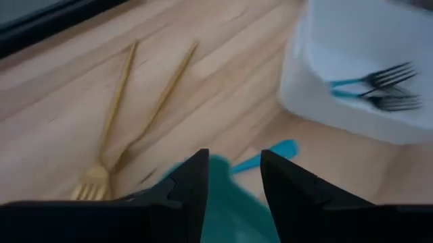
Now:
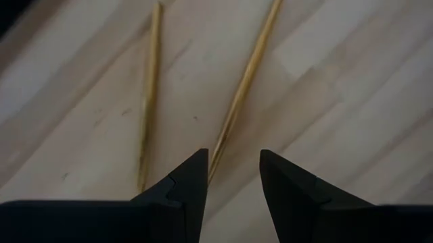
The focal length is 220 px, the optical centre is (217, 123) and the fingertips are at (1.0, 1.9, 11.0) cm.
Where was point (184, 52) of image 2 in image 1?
[145, 62]
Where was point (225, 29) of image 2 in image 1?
[168, 55]
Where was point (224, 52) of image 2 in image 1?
[166, 64]
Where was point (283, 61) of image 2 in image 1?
[196, 71]
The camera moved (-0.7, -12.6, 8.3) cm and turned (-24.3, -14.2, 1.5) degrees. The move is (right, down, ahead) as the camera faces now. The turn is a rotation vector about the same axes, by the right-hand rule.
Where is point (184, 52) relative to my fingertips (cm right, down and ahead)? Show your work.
In image 1: (145, 62)
Lens distortion: small
With the camera's turn undone = (145, 62) rotated by (24.3, 14.2, -1.5) degrees = (190, -51)
Disparity in y = -51 - 52 = -103 px
Pixels from centre = -51 - 123 = -174 px
Depth = (focal length × move down - pixels from centre × move ahead) / disparity = (220 × (-12.6) - (-174) × 8.3) / (-103) = (-2772 - (-1444.2)) / (-103) = -1327.8 / (-103) = 12.9 cm
Right of the camera = (x - centre x) × depth / focal length = (184 - 217) × 12.9 / 220 = -1.9 cm
Down from the camera = (y - centre y) × depth / focal length = (52 - 123) × 12.9 / 220 = -4.2 cm
From the fingertips = (right, down, depth) - fingertips = (-1.9, -4.2, 12.9) - (1.0, 1.9, 11.0) = (-2.9, -6.1, 1.9) cm
Between the fingers? no
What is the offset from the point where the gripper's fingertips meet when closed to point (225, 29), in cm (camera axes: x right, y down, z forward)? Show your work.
In image 1: (168, 55)
Lens distortion: small
With the camera's turn undone = (168, 55) rotated by (24.3, 14.2, -1.5) degrees = (215, -66)
Disparity in y = -66 - 29 = -95 px
Pixels from centre = -66 - 123 = -189 px
Depth = (focal length × move down - pixels from centre × move ahead) / disparity = (220 × (-12.6) - (-189) × 8.3) / (-95) = (-2772 - (-1568.7)) / (-95) = -1203.3 / (-95) = 12.7 cm
Right of the camera = (x - centre x) × depth / focal length = (225 - 217) × 12.7 / 220 = 0.5 cm
Down from the camera = (y - centre y) × depth / focal length = (29 - 123) × 12.7 / 220 = -5.4 cm
From the fingertips = (right, down, depth) - fingertips = (0.5, -5.4, 12.7) - (1.0, 1.9, 11.0) = (-0.5, -7.3, 1.7) cm
Between the fingers? no
